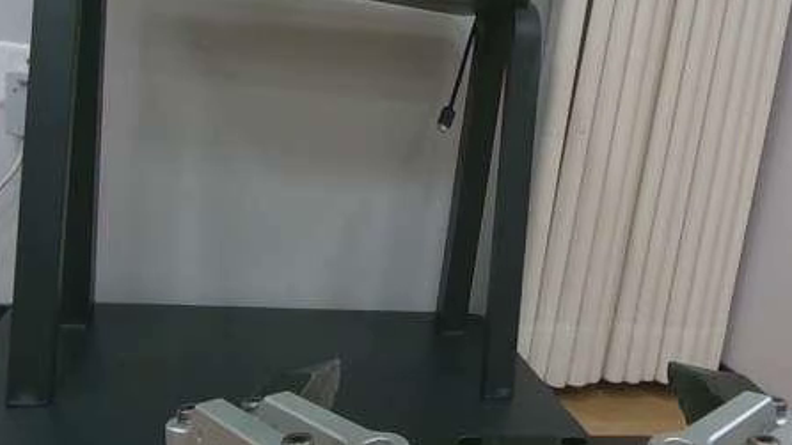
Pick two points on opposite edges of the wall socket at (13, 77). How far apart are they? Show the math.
Real size: about 12.4 cm
Edges: (13, 43), (13, 135)
Apparent size = 135 - 43 = 92 px
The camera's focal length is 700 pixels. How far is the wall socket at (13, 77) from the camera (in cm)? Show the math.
Depth = focal length * real size / apparent size = 700 * 12.4 / 92 = 94.3 cm
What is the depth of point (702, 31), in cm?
102.6
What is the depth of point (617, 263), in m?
1.082
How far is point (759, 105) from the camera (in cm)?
108.1
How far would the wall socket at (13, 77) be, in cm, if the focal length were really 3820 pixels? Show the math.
Depth = focal length * real size / apparent size = 3820 * 12.4 / 92 = 514.9 cm
